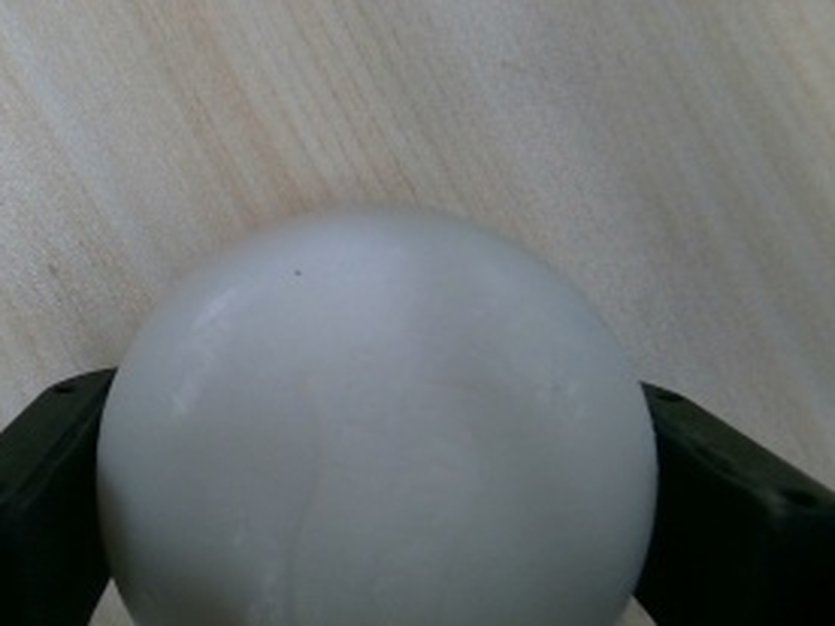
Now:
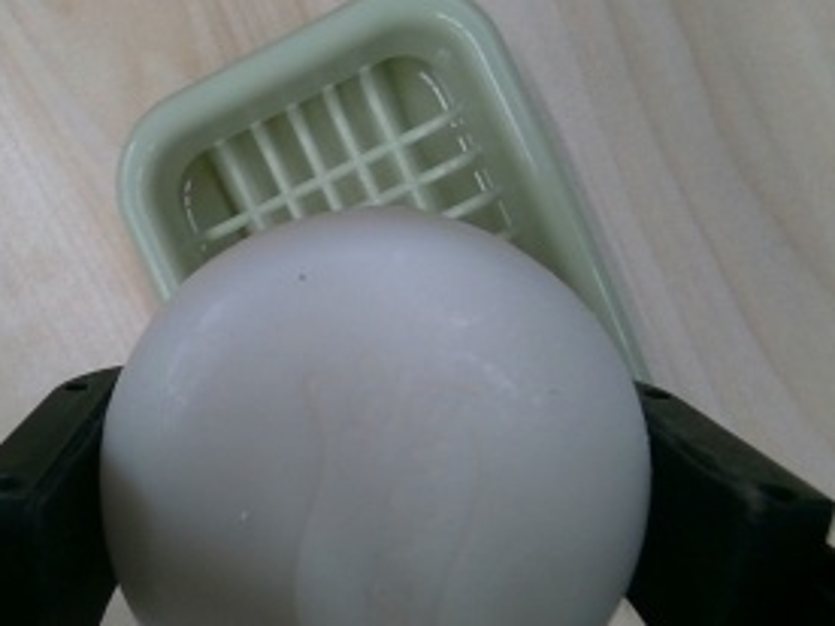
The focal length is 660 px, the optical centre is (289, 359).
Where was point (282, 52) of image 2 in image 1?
out of view
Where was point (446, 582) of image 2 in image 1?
moved
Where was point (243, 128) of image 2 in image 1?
out of view
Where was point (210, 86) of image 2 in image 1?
out of view
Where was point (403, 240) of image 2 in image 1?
moved
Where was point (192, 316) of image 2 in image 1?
moved
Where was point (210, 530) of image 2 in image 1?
moved
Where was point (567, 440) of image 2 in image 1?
moved
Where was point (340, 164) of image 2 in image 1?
out of view
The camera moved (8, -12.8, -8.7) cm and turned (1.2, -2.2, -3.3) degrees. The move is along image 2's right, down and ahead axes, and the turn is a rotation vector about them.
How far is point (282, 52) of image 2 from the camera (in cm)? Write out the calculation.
Same point in image 1: out of view, so can't triangulate
Estimated depth ≈ 13.2 cm
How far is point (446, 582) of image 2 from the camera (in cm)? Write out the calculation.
Same point in image 1: it moved, so can't triangulate
Estimated depth ≈ 6.9 cm
